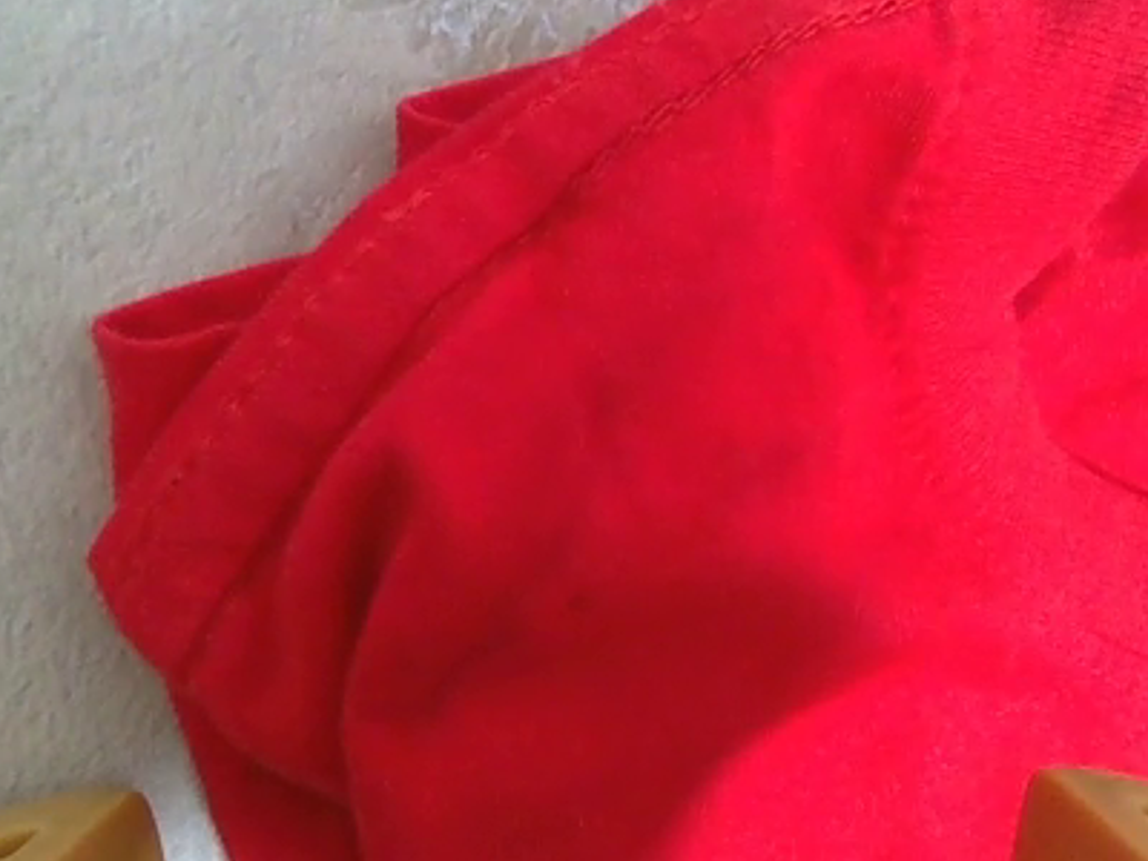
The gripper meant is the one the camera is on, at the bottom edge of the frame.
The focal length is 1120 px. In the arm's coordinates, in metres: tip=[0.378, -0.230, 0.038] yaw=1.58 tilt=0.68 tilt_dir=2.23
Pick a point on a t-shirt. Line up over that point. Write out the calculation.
T-shirt: pixel (813, 423)
Where the gripper would land: (577, 825)
Error right in the picture ≈ 0.022 m
Error up in the picture ≈ 0.033 m
Picture right, in the arm's axes = (cos(yaw), sin(yaw)) = (cos(1.58), sin(1.58)) = (-0.009, 1.000)
Picture up, in the arm's axes = (-sin(yaw), cos(yaw)) = (-1.000, -0.009)
Move = error right × picture right + error up × picture up = 0.022 × (-0.009, 1.000) + 0.033 × (-1.000, -0.009) = (-0.033, 0.022) m
Goal = tip + move = (0.378, -0.230) + (-0.033, 0.022) = (0.345, -0.208) m
Distance to move = √((-0.033)² + 0.022²) = 0.040 m
Already lined up (within 0.02 m)? 0.040 ≥ 0.02, so no
